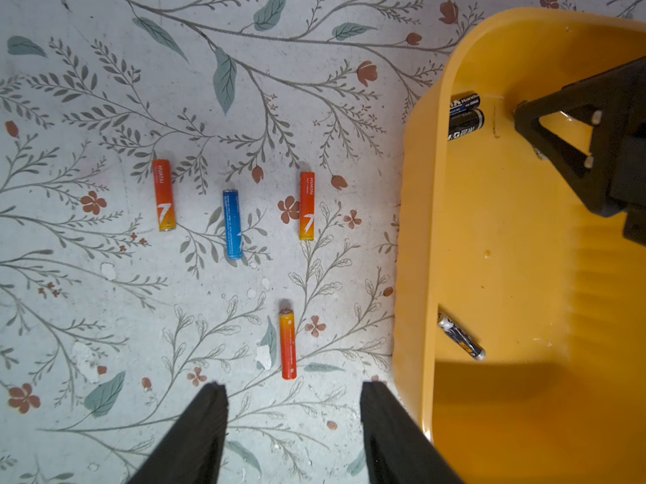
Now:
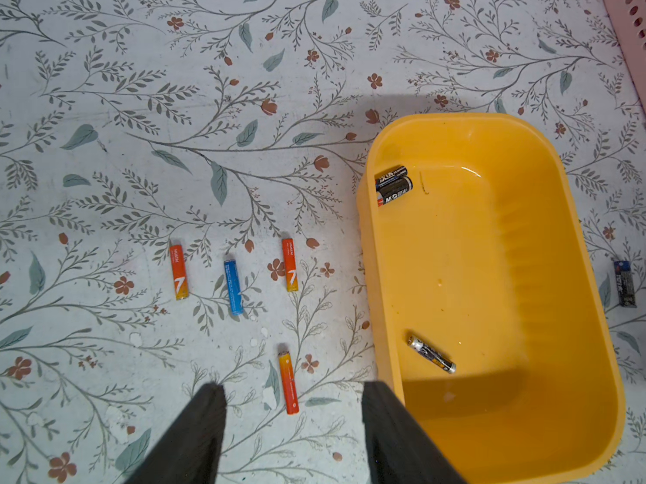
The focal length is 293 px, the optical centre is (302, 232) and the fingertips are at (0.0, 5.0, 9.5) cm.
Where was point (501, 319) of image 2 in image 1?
[549, 306]
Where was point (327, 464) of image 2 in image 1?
[319, 431]
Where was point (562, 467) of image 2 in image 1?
out of view
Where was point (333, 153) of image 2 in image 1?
[386, 60]
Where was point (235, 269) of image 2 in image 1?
[236, 202]
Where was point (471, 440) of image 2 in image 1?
[487, 437]
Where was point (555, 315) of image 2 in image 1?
[624, 314]
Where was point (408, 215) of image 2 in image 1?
[468, 162]
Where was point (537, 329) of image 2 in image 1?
[592, 326]
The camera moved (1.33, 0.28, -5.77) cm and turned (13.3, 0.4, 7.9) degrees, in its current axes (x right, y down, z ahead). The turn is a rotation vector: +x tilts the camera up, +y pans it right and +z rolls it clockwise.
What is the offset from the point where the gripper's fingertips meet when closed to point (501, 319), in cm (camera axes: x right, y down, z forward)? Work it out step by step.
In image 1: (549, 306)
Lens distortion: small
With the camera's turn undone = (549, 306) rotated by (-13.3, -0.4, -7.9) degrees = (577, 345)
Parallax in x = 577 − 501 = 76 px
Pixels from centre = 577 − 302 = 275 px
Depth = (focal length × move right − pixels from centre × move ahead) ÷ parallax = (293 × 1.33 − 275 × (-5.77)) ÷ 76 = (389.69 − (-1586.75)) ÷ 76 = 1976.44 ÷ 76 = 26.0 cm
Right of the camera ≈ 17.7 cm
Down from the camera ≈ 7.3 cm
Offset = (right, down, depth) − fingertips = (17.7, 7.3, 26.0) − (0.0, 5.0, 9.5) = (17.7, 2.3, 16.5) cm
Between the fingers? no
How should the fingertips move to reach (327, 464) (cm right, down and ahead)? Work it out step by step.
In image 1: (319, 431)
Lens distortion: small
With the camera's turn undone = (319, 431) rotated by (-13.3, -0.4, -7.9) degrees = (359, 546)
Parallax in y = 546 − 464 = 82 px
Pixels from centre = 546 − 232 = 314 px
Depth = (focal length × move down − pixels from centre × move ahead) ÷ parallax = (293 × 0.28 − 314 × (-5.77)) ÷ 82 = (82.04 − (-1811.78)) ÷ 82 = 1893.82 ÷ 82 = 23.1 cm
Right of the camera ≈ 2.0 cm
Down from the camera ≈ 17.2 cm
Offset = (right, down, depth) − fingertips = (2.0, 17.2, 23.1) − (0.0, 5.0, 9.5) = (2.0, 12.2, 13.6) cm
Between the fingers? no
